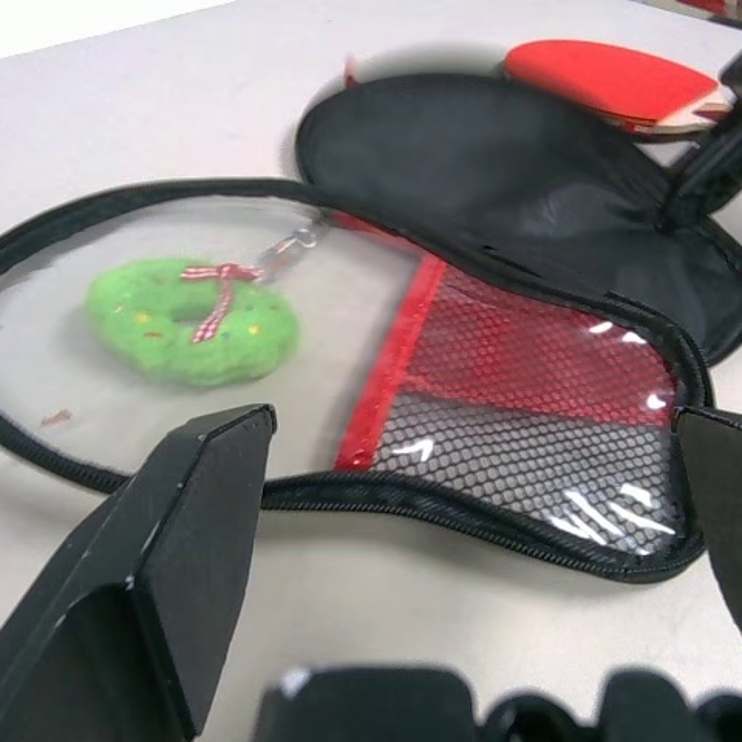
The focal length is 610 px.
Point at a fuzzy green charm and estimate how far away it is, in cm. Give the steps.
Position in the image: (190, 320)
Opposite edges: (88, 309), (299, 335)
Apparent span = sqrt((299 - 88)**2 + (335 - 309)**2) = 213 px
Real span ~ 7.5 cm
Depth = focal length * real span / apparent span = 610 * 7.5 / 213 = 21.5 cm
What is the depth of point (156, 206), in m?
0.284
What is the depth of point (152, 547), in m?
0.061
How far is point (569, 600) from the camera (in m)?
0.186
